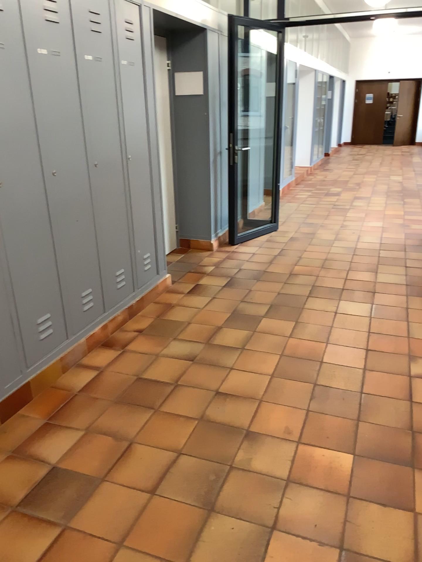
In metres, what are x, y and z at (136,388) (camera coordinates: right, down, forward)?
(-0.42, 0.64, 2.63)

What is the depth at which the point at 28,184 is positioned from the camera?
2402 mm

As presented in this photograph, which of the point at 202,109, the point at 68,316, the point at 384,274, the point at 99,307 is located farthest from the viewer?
the point at 202,109

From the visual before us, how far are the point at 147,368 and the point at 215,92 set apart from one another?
314 cm

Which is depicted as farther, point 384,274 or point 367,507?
point 384,274

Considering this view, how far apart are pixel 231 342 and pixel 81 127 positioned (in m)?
1.64

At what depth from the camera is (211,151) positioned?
192 inches

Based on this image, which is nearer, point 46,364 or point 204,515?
point 204,515

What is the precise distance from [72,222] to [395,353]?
84.3 inches

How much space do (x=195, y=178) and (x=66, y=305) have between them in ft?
8.31

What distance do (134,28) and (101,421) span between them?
255 centimetres

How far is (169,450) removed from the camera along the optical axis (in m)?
2.15

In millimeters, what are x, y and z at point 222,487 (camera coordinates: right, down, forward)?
(49, 880, 1928)

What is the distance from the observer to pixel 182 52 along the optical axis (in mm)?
4496

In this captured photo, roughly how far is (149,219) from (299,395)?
1858mm

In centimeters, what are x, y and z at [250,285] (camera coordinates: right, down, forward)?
(35, 9, 407)

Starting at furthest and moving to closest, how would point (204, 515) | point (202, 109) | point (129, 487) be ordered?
point (202, 109) > point (129, 487) > point (204, 515)

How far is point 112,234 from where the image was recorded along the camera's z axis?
3.22 meters

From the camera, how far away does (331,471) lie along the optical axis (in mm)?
1992

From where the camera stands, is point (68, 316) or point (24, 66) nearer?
point (24, 66)

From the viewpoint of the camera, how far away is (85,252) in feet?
9.69

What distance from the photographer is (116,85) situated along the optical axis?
307cm

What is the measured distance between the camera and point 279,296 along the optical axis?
3.83 meters
